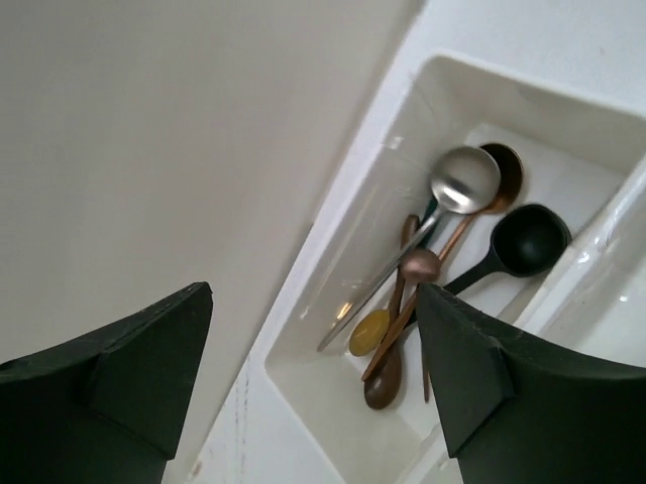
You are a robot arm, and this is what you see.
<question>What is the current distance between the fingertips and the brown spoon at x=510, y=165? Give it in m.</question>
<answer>0.186</answer>
